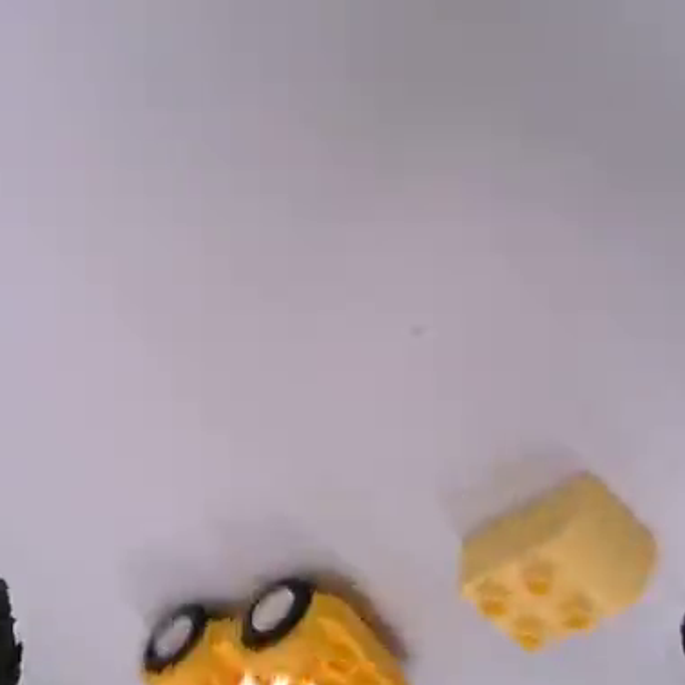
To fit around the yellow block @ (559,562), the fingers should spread 53 millimetres.
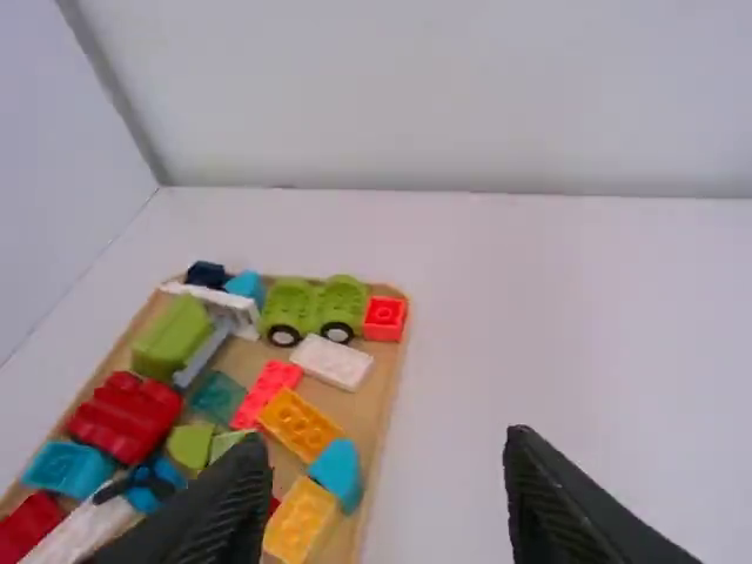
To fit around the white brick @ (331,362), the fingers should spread 33 millimetres.
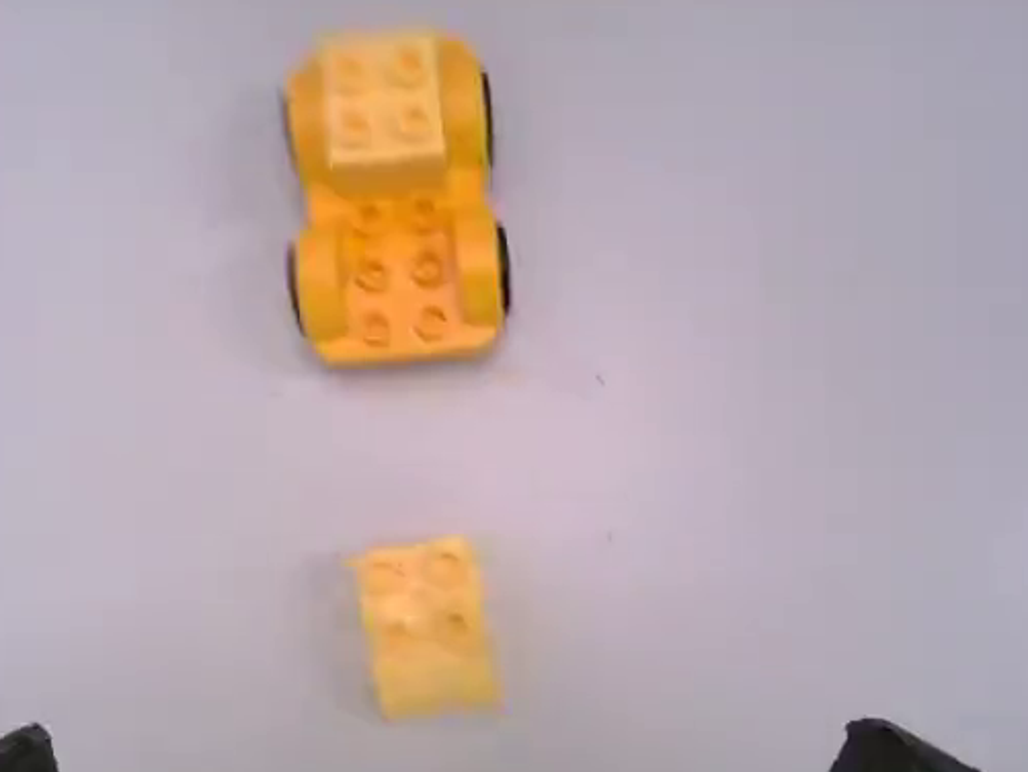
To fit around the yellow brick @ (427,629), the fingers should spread 33 millimetres.
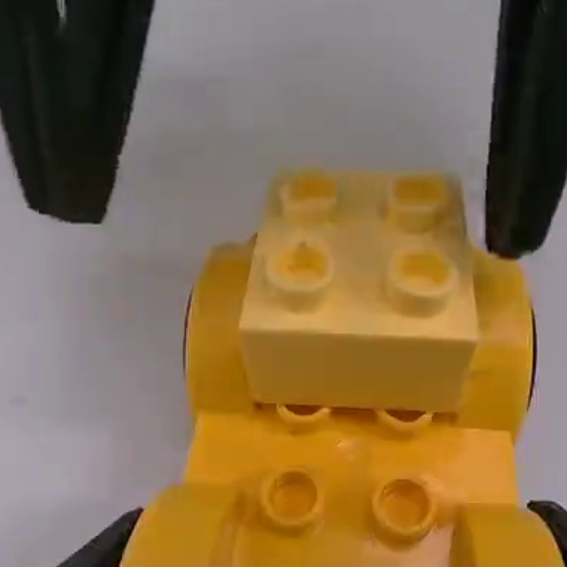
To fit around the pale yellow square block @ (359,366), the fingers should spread 32 millimetres.
